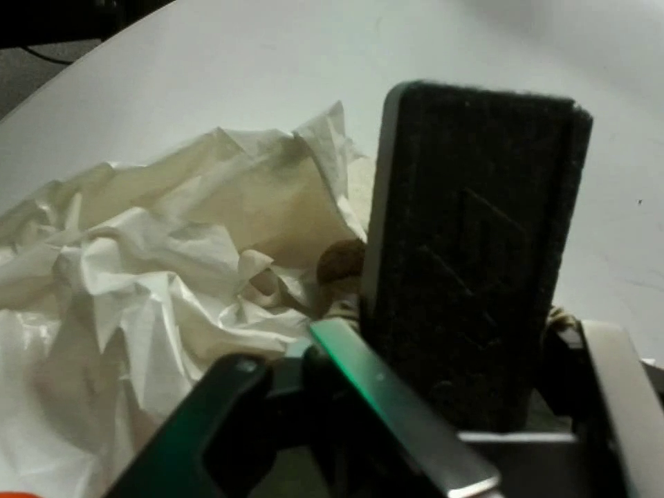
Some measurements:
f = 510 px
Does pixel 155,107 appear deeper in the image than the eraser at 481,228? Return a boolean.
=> True
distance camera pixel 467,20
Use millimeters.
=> About 302 mm.
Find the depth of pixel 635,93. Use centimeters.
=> About 29.6 cm.
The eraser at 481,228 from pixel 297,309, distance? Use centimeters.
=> About 11.8 cm.
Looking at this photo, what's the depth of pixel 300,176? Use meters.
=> About 0.206 m.
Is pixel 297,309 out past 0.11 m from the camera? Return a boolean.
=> True
